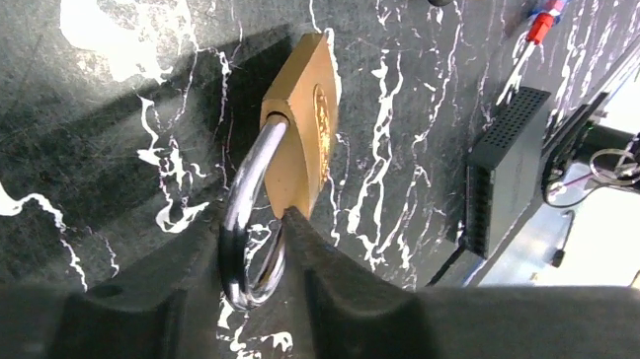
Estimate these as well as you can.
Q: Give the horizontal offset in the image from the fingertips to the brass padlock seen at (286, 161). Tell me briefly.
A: 1.2 cm right or so.
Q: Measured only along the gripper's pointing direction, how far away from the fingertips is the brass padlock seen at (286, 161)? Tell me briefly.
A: The brass padlock seen at (286, 161) is 1.8 cm ahead.
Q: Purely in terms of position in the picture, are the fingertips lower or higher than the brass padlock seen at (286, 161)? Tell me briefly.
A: The fingertips are lower in the picture.
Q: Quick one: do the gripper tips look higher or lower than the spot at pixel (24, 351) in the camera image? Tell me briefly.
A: In the camera image, the gripper tips appear higher than the spot at pixel (24, 351).
